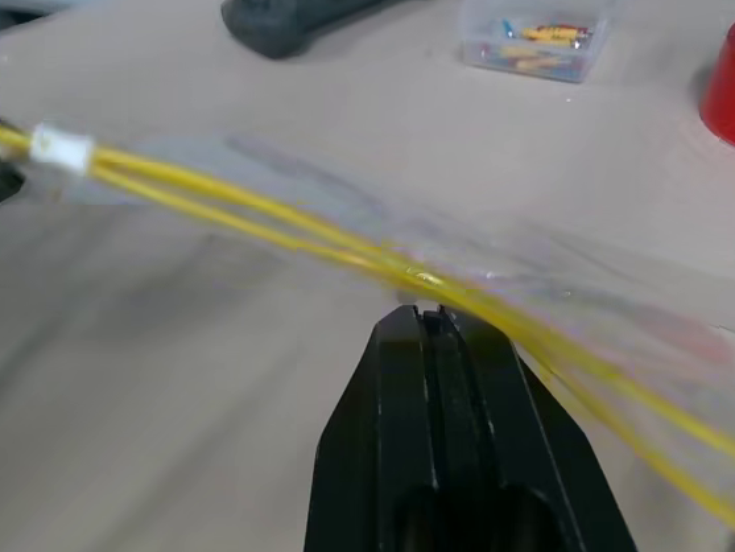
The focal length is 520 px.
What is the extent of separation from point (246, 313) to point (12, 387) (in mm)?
97

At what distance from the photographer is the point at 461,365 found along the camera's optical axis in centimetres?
7.3

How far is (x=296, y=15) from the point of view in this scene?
15.56 inches

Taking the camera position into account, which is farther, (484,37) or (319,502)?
(484,37)

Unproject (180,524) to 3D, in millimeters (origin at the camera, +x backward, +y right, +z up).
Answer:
(-168, -60, -80)

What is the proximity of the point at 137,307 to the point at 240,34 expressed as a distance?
0.935 feet

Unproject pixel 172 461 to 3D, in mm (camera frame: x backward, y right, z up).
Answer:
(-184, -69, -65)

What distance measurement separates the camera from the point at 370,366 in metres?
0.07

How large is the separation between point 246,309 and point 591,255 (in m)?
0.16

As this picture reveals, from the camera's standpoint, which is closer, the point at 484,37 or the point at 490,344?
the point at 490,344

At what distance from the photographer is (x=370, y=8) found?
0.49m

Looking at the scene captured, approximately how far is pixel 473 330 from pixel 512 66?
34.8cm

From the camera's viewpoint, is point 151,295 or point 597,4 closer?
point 151,295

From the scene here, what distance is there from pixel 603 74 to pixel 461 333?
0.36 meters

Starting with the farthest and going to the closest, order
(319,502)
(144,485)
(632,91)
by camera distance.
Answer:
(632,91)
(144,485)
(319,502)

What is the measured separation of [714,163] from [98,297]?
333mm

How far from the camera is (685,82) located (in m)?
0.35

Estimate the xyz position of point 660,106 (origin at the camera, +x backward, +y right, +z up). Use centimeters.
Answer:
(-33.2, 19.1, 11.0)

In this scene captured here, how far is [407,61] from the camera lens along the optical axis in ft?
1.34

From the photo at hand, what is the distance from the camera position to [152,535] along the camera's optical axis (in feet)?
0.55

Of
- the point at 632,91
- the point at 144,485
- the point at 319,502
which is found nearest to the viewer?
the point at 319,502

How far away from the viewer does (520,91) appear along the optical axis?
35.9cm

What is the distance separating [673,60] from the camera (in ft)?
1.22
